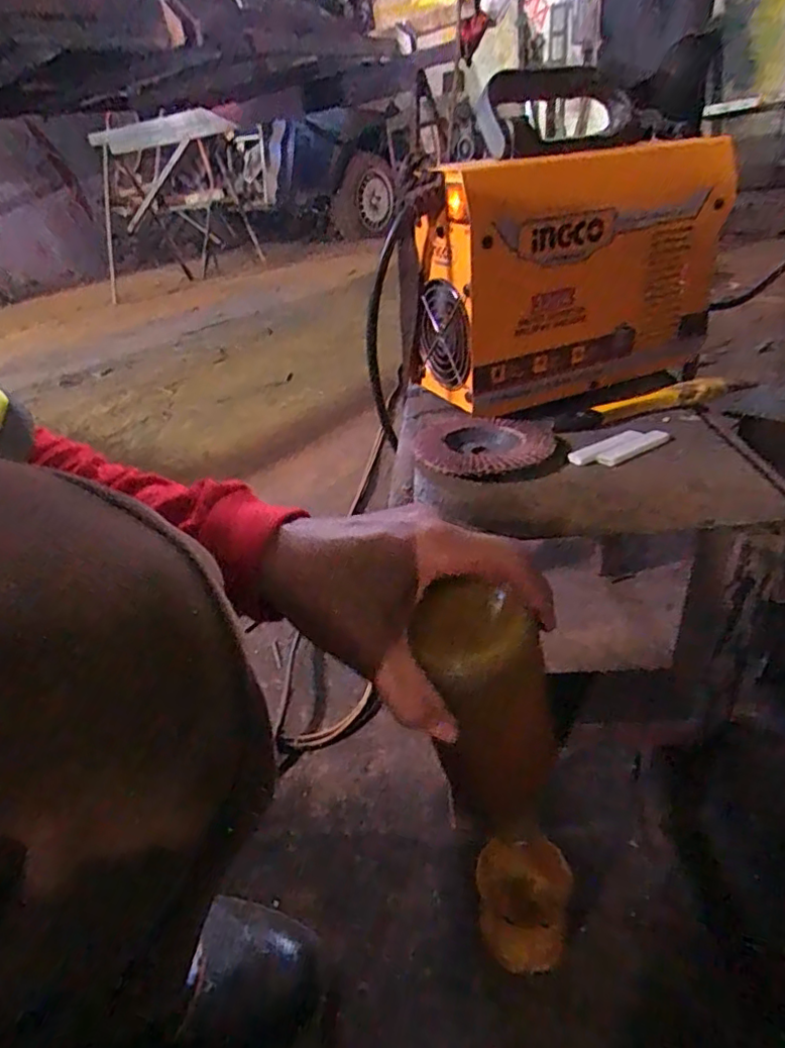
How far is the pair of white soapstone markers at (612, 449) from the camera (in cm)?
41.8
